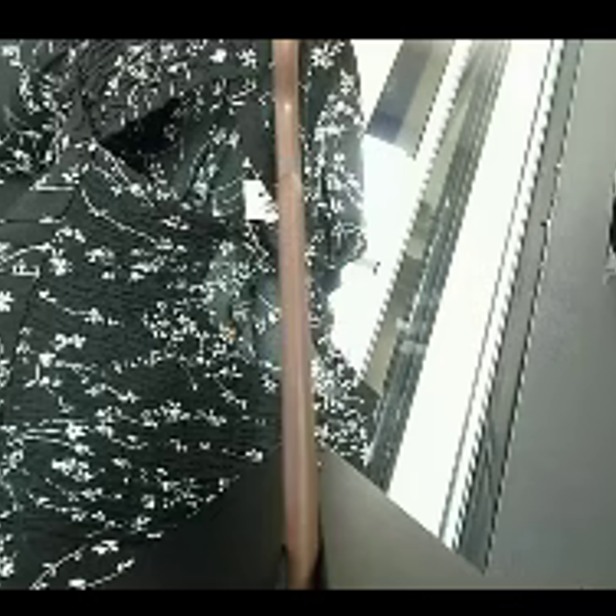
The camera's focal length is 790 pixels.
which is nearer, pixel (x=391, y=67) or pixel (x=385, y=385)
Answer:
pixel (x=385, y=385)
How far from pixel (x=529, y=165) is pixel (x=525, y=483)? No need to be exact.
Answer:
22 cm
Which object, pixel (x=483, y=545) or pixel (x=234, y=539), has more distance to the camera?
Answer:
pixel (x=483, y=545)
